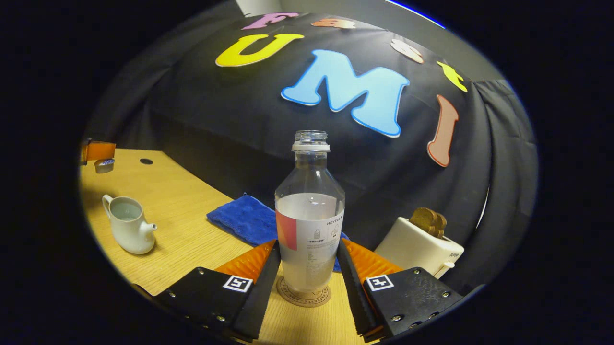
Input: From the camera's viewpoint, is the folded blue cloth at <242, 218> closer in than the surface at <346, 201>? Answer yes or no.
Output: Yes.
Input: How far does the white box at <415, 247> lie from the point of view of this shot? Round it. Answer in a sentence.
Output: The distance from the camera to the white box at <415, 247> comes out to 21 cm.
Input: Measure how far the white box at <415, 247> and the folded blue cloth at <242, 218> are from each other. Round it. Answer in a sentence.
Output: The distance of the white box at <415, 247> from the folded blue cloth at <242, 218> is about 36 cm.
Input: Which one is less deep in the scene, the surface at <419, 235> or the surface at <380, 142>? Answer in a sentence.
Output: Of the two, the surface at <419, 235> and the surface at <380, 142>, the one nearest the camera is the surface at <419, 235>.
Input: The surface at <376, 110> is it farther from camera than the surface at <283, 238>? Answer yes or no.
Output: Yes.
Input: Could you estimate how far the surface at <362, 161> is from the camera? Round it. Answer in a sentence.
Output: The surface at <362, 161> lies at roughly 38 cm from the camera.
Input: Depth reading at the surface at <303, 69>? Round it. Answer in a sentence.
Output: The camera is separated from the surface at <303, 69> by 36 cm.
